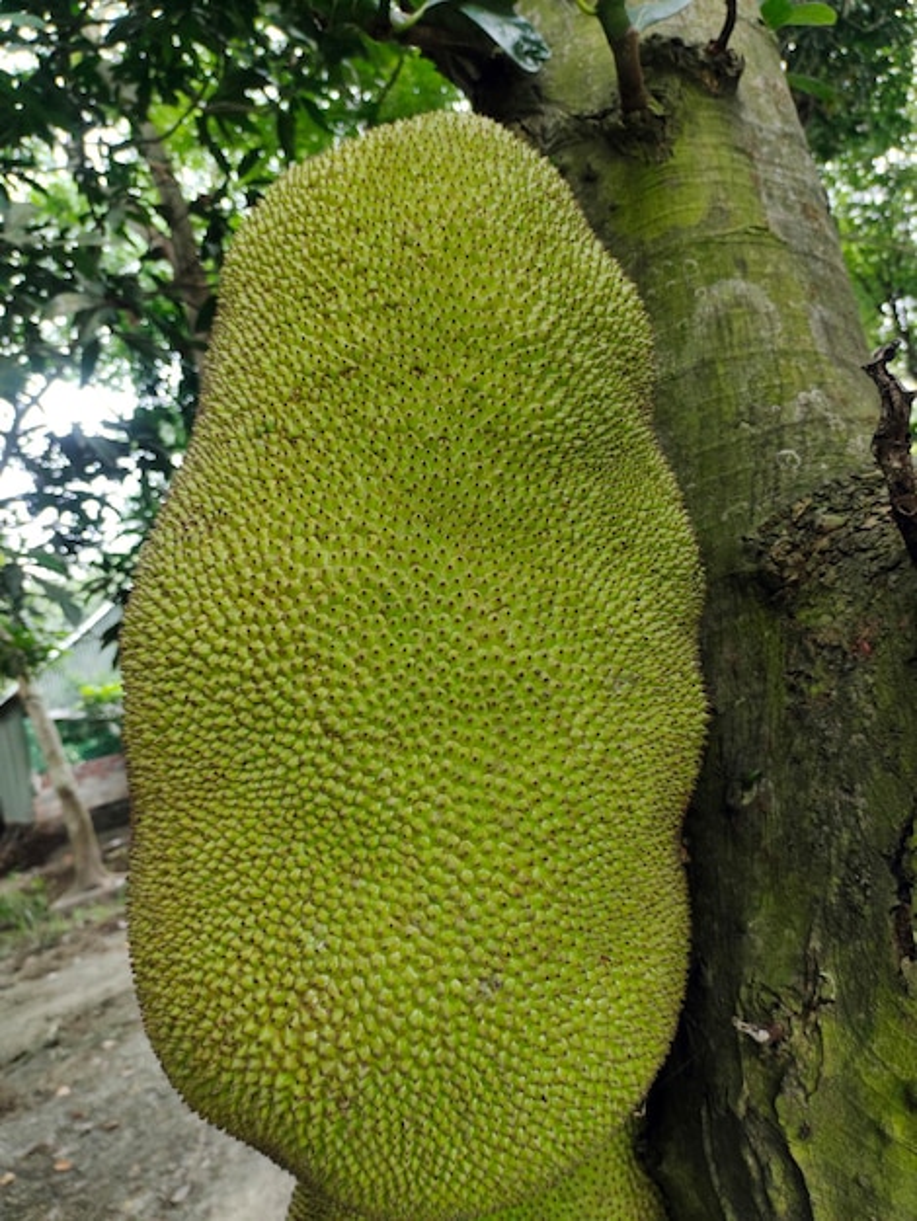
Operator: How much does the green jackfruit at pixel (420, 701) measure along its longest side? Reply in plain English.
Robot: The physical length of the green jackfruit at pixel (420, 701) comes to roughly 490 millimetres.
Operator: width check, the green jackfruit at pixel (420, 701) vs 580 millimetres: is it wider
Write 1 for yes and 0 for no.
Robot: 0
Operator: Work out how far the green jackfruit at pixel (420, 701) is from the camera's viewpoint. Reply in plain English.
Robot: The distance from the camera to the green jackfruit at pixel (420, 701) comes out to 584 millimetres.
